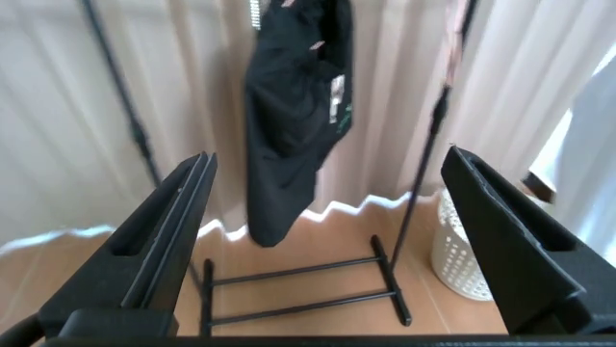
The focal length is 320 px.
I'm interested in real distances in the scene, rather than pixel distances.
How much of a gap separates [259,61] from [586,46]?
59.37 inches

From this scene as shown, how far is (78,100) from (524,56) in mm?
1691

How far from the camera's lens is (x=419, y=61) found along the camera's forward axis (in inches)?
47.44

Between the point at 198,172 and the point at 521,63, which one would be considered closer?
the point at 198,172

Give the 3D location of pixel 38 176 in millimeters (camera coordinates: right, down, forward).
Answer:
(-1055, 12, 1243)

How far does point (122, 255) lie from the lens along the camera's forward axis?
0.452 ft

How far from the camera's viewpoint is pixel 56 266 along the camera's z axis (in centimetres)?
148.7

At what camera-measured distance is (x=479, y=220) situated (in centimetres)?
17.7

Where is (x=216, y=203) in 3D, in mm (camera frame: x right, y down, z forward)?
(-414, 140, 1477)

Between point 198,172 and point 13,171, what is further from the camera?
point 13,171

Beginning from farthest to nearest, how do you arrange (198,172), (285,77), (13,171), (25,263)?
(25,263), (13,171), (285,77), (198,172)

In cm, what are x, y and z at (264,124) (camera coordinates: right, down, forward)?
(-7.7, -9.3, 60.1)

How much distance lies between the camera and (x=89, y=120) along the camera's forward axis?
110.7 cm

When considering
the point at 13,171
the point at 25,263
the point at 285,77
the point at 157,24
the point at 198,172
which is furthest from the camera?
the point at 25,263

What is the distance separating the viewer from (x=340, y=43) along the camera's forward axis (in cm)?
70.2

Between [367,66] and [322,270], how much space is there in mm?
900

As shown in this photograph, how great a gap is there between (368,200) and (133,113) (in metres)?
1.32

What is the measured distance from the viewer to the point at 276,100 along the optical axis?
1.865 ft

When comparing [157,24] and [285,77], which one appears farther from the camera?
[157,24]

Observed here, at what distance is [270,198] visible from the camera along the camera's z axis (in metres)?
0.70

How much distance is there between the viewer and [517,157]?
5.600 feet

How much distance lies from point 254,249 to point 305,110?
3.538ft

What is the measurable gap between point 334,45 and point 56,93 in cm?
94.3
